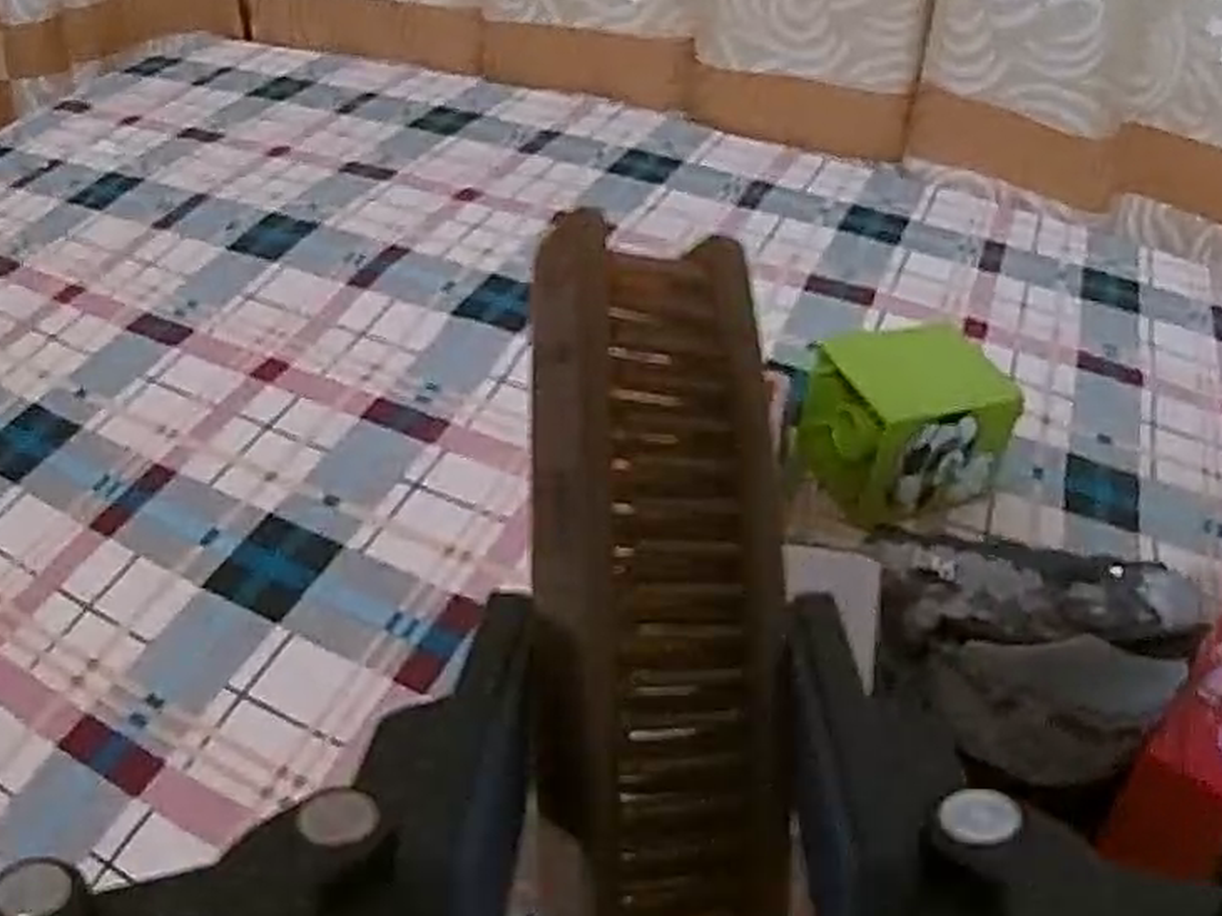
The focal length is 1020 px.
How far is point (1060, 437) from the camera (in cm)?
25.5
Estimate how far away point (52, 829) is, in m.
0.141
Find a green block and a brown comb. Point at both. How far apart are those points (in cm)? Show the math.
Green block: at (905, 420), depth ≈ 20.7 cm
Brown comb: at (654, 555), depth ≈ 10.6 cm
Offset across the image ≈ 5.2 cm
Depth offset = 20.7 − 10.6 = 10.1 cm
Total distance = √(offset across the image² + depth offset²) = √(5.2² + 10.1²) = 11.4 cm
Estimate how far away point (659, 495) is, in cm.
10.9
